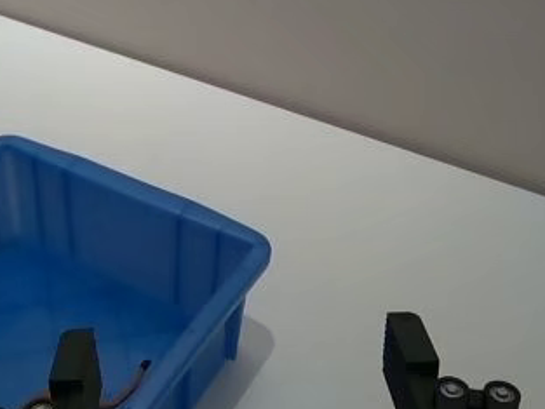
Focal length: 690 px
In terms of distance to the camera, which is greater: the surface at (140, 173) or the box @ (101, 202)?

The surface at (140, 173).

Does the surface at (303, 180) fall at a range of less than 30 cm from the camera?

No.

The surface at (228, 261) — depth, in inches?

13.9 in.

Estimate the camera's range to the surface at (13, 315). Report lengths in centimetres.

37.1 cm.

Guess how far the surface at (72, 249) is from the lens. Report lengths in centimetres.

40.4 cm.

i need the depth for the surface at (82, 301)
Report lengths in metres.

0.385 m.

